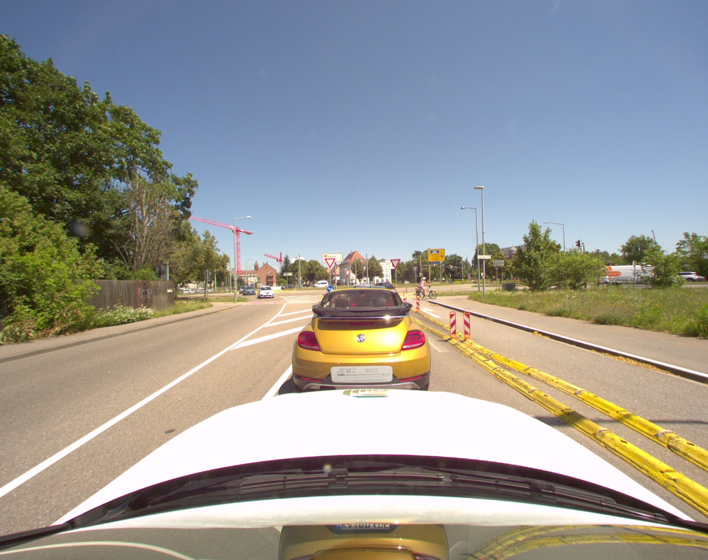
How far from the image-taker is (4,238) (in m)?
11.0

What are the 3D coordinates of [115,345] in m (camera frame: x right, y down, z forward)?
(-6.98, 1.89, 8.60)

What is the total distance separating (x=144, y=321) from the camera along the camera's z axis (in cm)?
1400

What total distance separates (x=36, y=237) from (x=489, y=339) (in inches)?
670

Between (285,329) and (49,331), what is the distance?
7524mm

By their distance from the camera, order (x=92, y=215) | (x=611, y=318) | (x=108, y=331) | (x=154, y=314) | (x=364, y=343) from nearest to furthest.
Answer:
(x=364, y=343), (x=611, y=318), (x=108, y=331), (x=154, y=314), (x=92, y=215)

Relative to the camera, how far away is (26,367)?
6.37m

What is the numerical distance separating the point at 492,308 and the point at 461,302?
167 inches

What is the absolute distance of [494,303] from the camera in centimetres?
1564

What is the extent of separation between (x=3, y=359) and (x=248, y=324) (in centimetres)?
625

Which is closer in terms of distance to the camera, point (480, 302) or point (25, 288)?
point (25, 288)

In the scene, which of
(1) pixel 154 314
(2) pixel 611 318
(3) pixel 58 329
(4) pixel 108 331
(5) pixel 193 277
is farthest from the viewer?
(5) pixel 193 277

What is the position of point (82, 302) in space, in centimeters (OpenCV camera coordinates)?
(-995, 81, 1079)

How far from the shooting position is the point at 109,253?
18.4m

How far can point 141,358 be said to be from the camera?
673cm

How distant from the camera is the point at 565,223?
43.8 metres

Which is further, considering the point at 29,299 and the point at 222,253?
the point at 222,253

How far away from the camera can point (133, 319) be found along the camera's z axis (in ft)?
44.7

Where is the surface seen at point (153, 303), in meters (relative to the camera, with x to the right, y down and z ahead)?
(-11.50, 1.36, 16.79)

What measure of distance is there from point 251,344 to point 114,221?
15.7 meters

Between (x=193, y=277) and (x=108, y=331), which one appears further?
(x=193, y=277)

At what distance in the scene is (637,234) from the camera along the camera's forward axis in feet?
237

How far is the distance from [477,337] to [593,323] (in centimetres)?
410
